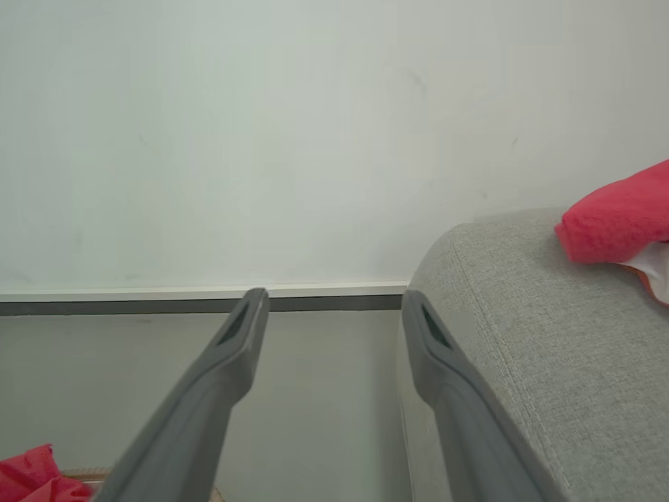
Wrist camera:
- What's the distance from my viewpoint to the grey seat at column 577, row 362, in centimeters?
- 18.6 cm
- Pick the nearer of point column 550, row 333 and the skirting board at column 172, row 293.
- point column 550, row 333
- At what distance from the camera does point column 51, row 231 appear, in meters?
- 0.649 m
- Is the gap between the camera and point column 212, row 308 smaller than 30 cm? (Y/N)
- N
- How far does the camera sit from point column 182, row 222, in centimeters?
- 62.8 cm
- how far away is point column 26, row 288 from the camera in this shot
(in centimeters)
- 72.5 cm
